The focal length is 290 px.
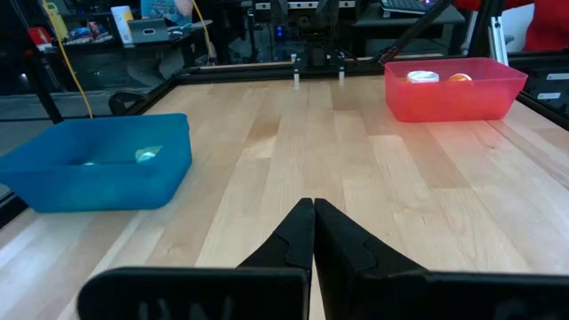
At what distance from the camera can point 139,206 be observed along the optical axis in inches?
12.79

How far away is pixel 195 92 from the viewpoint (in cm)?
69.5

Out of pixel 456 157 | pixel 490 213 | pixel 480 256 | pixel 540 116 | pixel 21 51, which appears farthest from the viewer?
pixel 21 51

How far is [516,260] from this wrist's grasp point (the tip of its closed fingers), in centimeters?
23.2

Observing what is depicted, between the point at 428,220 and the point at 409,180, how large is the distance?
0.223 ft

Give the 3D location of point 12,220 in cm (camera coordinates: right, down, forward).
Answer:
(-31.4, 6.7, 32.7)

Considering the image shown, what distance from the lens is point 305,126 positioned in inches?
19.14

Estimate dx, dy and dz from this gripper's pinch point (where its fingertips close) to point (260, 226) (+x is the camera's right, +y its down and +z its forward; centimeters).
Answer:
(-3.7, 4.5, 18.3)

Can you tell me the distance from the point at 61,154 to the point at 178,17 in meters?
2.067

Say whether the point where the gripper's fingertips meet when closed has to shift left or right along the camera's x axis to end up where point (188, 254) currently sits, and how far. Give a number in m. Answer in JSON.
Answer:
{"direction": "left", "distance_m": 0.101}

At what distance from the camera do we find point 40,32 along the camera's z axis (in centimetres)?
219.1

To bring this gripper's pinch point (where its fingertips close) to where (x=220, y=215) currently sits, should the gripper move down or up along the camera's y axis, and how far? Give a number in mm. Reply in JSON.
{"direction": "down", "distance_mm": 38}

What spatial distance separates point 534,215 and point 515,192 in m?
0.036

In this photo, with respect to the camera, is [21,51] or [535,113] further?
[21,51]

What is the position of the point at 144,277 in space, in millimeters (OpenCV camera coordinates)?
(-17, 14, 35)

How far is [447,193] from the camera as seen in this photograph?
31.9 centimetres

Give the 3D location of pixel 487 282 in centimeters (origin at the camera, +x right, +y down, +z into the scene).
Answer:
(2.4, 1.4, 3.4)

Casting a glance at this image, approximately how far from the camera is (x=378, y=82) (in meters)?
0.671

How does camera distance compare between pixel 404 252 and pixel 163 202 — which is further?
pixel 163 202

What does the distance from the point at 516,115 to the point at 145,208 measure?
57.3 centimetres

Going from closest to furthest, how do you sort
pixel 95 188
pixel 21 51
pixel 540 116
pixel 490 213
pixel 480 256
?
1. pixel 480 256
2. pixel 490 213
3. pixel 95 188
4. pixel 540 116
5. pixel 21 51

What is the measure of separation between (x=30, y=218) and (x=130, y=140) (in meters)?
0.144

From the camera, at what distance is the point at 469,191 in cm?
31.8

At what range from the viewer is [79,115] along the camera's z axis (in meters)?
2.925

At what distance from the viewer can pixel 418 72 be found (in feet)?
1.575

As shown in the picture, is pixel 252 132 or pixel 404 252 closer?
pixel 404 252

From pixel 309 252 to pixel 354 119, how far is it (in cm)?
45.6
